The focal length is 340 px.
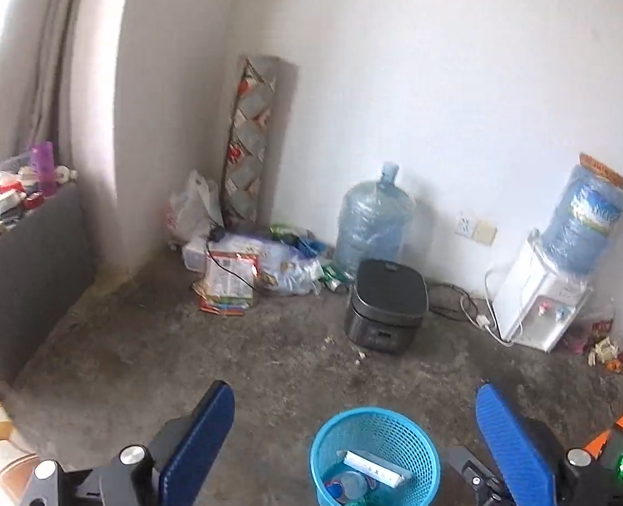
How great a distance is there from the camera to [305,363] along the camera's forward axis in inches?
38.43

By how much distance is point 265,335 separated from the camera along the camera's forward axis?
1046 mm

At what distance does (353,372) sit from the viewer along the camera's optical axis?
38.32 inches

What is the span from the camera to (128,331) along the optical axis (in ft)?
3.155

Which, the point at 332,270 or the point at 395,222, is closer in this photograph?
the point at 395,222

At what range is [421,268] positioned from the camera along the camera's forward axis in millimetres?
1451

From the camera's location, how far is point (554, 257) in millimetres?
1026

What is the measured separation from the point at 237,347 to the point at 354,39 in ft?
3.783

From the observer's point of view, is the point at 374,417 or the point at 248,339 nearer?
the point at 374,417

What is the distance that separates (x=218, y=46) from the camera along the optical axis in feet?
3.912

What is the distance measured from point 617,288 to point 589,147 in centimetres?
69.9

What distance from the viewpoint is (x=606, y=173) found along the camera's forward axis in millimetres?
805

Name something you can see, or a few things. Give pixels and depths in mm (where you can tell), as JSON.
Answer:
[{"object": "blue mesh waste basket", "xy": [409, 426]}, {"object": "white box", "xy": [377, 469], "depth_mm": 579}, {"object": "plastic bottle", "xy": [348, 485], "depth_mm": 544}, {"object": "water jug", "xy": [373, 217]}, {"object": "cluttered grey cabinet", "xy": [23, 279]}, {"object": "black rice cooker", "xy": [387, 306], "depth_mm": 952}]

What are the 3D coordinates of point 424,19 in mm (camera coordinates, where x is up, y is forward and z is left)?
(875, 996, -372)

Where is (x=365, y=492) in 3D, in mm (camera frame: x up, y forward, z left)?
(-458, 537, -95)

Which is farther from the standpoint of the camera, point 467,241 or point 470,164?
point 467,241

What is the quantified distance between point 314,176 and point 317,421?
0.964 metres

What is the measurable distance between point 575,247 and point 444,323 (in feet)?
1.925
